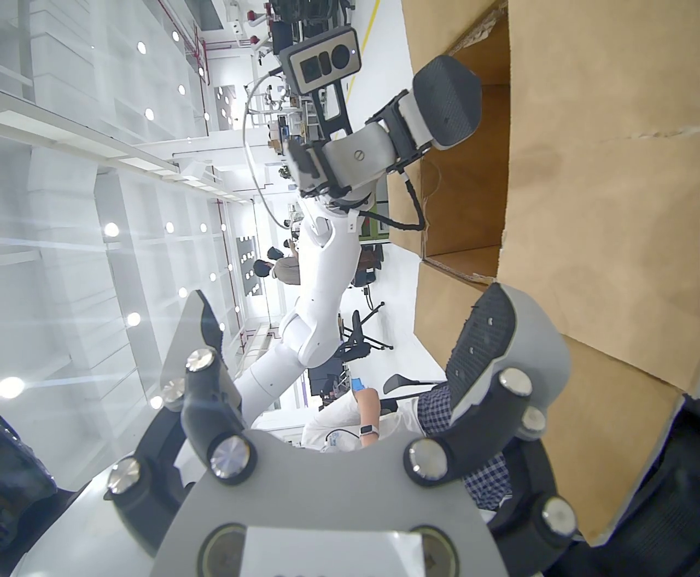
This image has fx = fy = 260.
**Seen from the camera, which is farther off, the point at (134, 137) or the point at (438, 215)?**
point at (134, 137)

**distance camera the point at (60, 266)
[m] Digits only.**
3.64

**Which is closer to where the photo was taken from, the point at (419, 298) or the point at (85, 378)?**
point at (419, 298)

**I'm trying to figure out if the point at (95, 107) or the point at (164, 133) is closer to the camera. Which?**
point at (95, 107)

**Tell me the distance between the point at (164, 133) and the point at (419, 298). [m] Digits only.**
6.69

